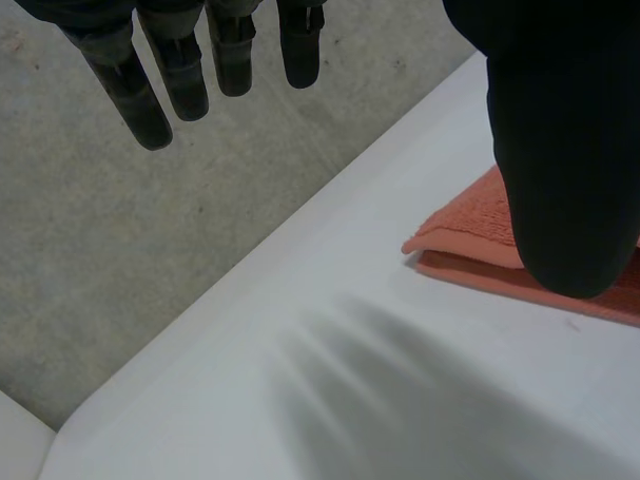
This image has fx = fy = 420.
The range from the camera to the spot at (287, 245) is 0.559m.
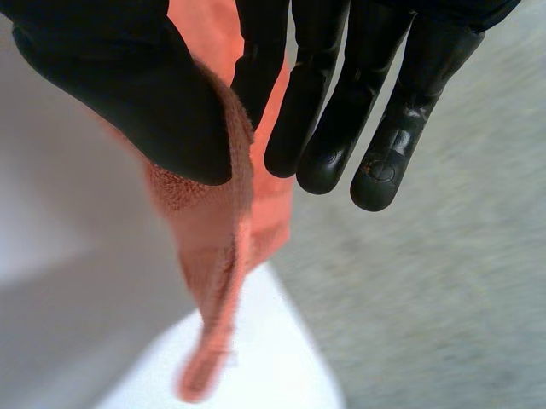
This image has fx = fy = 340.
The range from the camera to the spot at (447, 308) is 0.573m.
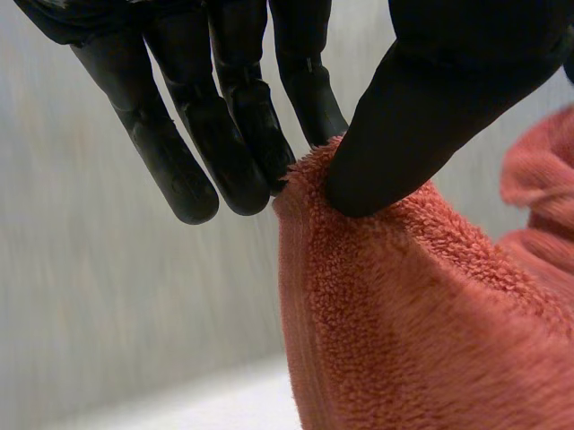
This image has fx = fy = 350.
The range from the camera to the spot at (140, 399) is 0.516m.
